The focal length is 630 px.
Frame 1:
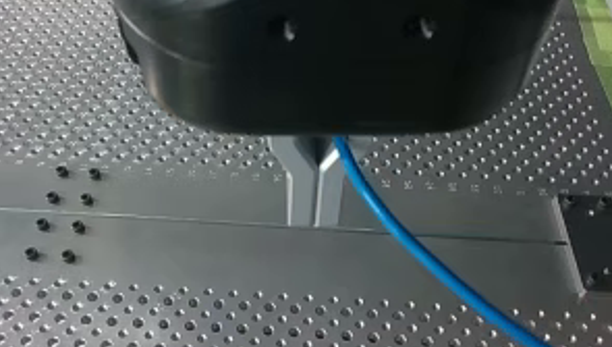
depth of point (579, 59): 0.71 m
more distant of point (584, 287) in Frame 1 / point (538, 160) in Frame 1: point (538, 160) in Frame 1
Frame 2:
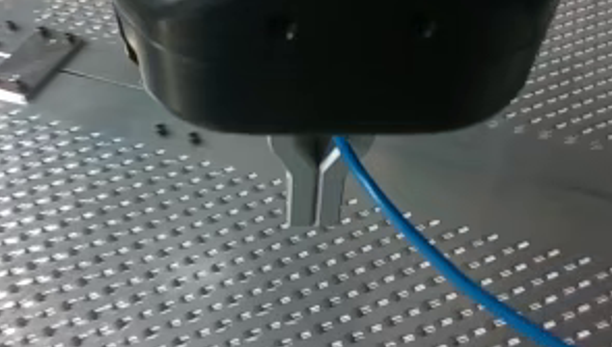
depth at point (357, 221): 0.46 m
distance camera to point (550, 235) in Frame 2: 0.45 m
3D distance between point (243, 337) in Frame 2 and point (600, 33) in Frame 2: 0.47 m
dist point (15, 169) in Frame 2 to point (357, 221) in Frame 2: 0.27 m
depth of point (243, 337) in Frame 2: 0.39 m
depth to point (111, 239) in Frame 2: 0.44 m
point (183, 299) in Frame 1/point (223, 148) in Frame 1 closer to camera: point (183, 299) in Frame 1
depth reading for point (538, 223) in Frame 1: 0.56 m
